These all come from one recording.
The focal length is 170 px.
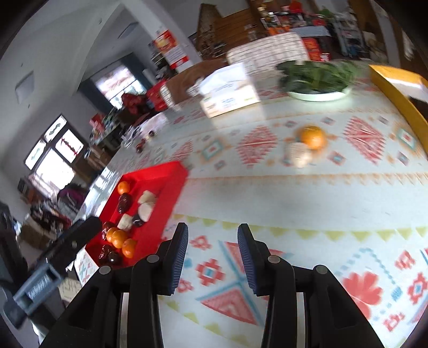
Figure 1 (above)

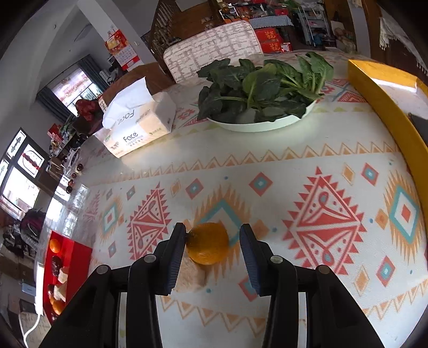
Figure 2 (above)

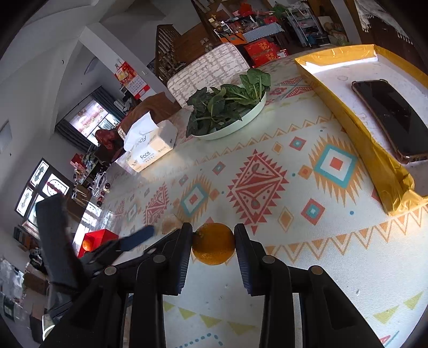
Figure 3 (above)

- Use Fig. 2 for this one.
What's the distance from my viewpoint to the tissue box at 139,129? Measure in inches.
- 10 inches
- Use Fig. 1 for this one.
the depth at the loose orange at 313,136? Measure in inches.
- 7 inches
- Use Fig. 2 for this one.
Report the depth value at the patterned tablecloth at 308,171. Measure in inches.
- 5 inches
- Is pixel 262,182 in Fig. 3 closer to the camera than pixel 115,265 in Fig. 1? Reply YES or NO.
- YES
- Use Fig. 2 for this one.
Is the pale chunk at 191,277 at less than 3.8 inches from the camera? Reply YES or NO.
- NO
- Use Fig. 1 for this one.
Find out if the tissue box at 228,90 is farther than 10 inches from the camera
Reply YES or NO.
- YES
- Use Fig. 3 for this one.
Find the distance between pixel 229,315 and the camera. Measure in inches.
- 4 inches
